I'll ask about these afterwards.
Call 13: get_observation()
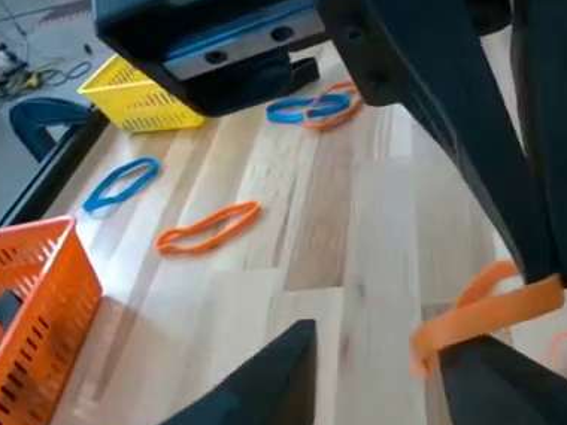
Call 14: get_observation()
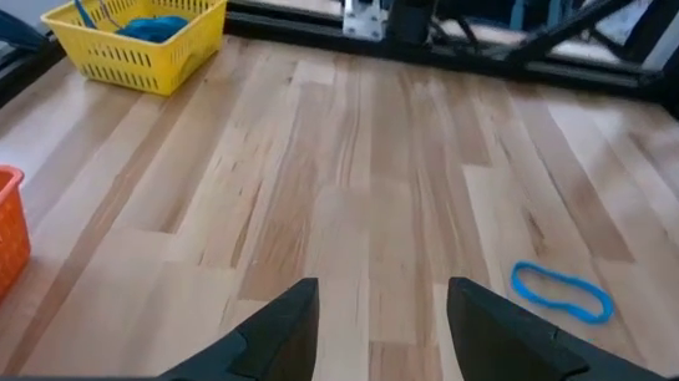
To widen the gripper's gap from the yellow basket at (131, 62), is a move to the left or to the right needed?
Right

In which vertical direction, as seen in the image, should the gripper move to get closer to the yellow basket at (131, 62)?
Up

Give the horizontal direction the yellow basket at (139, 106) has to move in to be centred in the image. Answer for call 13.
Right

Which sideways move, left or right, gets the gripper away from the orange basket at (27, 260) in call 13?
Right

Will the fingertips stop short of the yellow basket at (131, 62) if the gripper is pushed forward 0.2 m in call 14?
Yes

